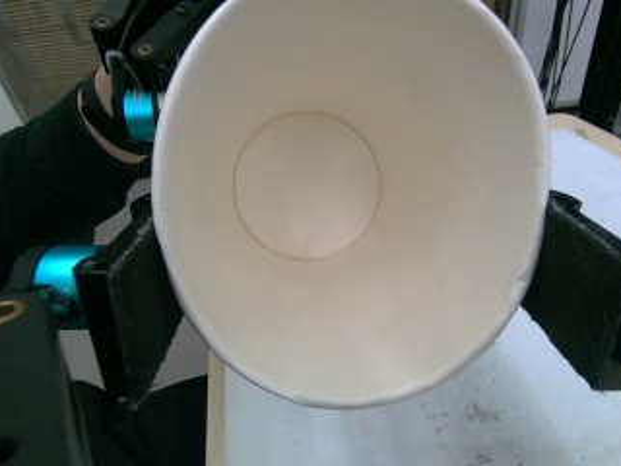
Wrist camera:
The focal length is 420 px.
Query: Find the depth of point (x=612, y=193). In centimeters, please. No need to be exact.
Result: 47
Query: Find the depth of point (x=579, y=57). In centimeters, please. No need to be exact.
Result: 181
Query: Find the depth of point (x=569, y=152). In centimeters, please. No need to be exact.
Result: 56
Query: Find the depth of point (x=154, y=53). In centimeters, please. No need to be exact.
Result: 14
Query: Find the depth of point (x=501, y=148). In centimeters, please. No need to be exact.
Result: 10
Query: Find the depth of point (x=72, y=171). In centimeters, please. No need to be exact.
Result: 29
